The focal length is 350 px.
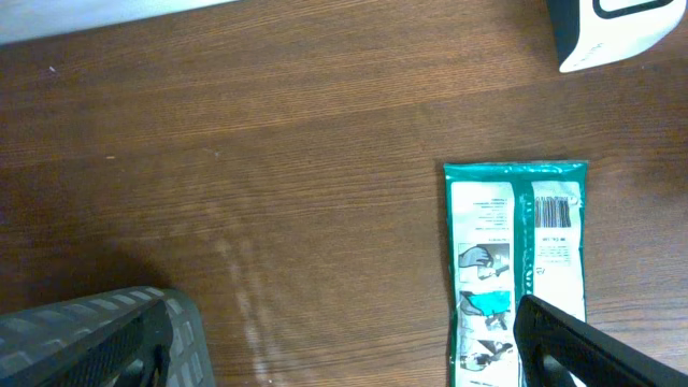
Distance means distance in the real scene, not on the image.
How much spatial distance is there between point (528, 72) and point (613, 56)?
76mm

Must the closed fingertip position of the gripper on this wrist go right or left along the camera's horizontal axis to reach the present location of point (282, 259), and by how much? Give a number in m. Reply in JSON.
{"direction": "left", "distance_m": 0.068}

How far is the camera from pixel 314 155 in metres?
0.383

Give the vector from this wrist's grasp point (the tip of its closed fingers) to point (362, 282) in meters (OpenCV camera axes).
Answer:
(0.019, 0.060, 0.278)

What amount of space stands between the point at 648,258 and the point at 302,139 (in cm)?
38.1

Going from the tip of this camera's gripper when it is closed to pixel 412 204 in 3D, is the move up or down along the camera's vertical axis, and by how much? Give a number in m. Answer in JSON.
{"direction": "up", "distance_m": 0.023}

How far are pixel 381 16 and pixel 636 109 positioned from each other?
0.287 metres

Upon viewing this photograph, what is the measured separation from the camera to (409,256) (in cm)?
37.1

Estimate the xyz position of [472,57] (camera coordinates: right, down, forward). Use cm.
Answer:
(13.6, -14.8, 37.4)

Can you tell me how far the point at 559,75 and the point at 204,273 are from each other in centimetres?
43.9

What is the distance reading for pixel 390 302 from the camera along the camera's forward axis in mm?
371

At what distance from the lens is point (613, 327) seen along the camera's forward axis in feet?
1.161

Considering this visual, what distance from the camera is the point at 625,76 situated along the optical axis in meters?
0.362

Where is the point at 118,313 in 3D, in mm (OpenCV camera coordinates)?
(-176, 92, 268)

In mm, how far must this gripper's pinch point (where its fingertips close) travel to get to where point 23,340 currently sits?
228

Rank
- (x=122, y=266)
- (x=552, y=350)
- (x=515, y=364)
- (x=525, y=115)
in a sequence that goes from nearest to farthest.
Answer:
(x=552, y=350) < (x=515, y=364) < (x=525, y=115) < (x=122, y=266)

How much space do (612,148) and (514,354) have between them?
0.769 ft

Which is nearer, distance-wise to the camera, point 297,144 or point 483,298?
point 483,298

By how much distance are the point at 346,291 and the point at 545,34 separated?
0.348m

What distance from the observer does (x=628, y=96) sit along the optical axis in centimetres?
36.1

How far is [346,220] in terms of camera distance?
377 millimetres

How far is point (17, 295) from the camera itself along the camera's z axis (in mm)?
401

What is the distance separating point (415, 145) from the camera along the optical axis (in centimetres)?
37.5

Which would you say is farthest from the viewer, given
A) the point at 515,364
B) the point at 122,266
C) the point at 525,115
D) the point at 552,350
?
the point at 122,266

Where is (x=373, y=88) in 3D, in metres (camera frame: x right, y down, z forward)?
(0.030, -0.115, 0.381)

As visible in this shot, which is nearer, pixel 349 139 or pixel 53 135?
pixel 349 139
